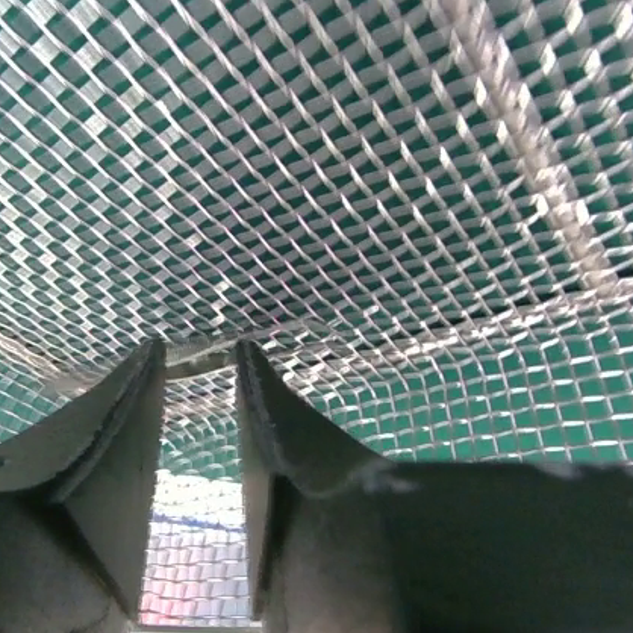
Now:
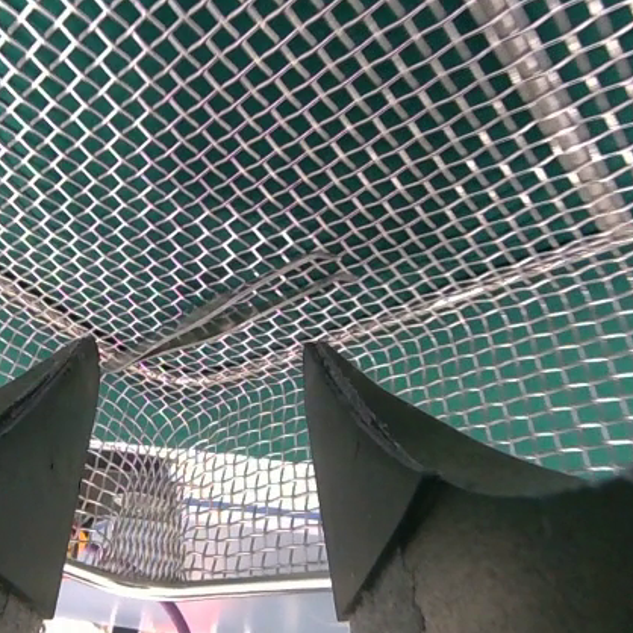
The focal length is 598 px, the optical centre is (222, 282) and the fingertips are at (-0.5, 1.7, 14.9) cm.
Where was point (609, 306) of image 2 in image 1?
[589, 366]
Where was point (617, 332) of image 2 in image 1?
[596, 394]
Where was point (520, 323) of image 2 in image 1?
[495, 375]
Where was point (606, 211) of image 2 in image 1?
[591, 270]
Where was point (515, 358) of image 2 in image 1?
[489, 412]
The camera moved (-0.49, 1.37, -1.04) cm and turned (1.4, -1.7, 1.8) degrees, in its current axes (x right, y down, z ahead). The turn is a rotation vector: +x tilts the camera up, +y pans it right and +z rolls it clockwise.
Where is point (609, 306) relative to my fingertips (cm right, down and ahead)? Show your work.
Match in image 1: (589, 366)
Lens distortion: small
Corrected for the turn = (589, 366) rotated by (-1.4, 1.7, -1.8) degrees = (618, 371)
Parallax in y = 371 - 306 = 65 px
Pixels from centre = 371 - 282 = 89 px
Depth = (focal length · move down - pixels from centre · move ahead) / parallax = (598 · 1.37 - 89 · (-1.04)) / 65 = (819.26 - (-92.56)) / 65 = 911.82 / 65 = 14.0 cm
Right of the camera = (x - centre x) · depth / focal length = (609 - 222) · 14.0 / 598 = 9.1 cm
Down from the camera = (y - centre y) · depth / focal length = (306 - 282) · 14.0 / 598 = 0.6 cm
From the fingertips = (right, down, depth) - fingertips = (9.1, 0.6, 14.0) - (-0.5, 1.7, 14.9) = (9.6, -1.1, -0.9) cm
Would closing now pinch that exact spot? no
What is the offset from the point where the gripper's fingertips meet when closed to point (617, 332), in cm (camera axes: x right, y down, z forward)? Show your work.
Match in image 1: (596, 394)
Lens distortion: small
Corrected for the turn = (596, 394) rotated by (-1.4, 1.7, -1.8) degrees = (627, 399)
Parallax in y = 399 - 332 = 67 px
Pixels from centre = 399 - 282 = 117 px
Depth = (focal length · move down - pixels from centre · move ahead) / parallax = (598 · 1.37 - 117 · (-1.04)) / 67 = (819.26 - (-121.68)) / 67 = 940.94 / 67 = 14.0 cm
Right of the camera ≈ 9.4 cm
Down from the camera ≈ 1.2 cm
From the fingertips = (right, down, depth) - fingertips = (9.4, 1.2, 14.0) - (-0.5, 1.7, 14.9) = (9.9, -0.5, -0.9) cm
Would closing now pinch that exact spot? no
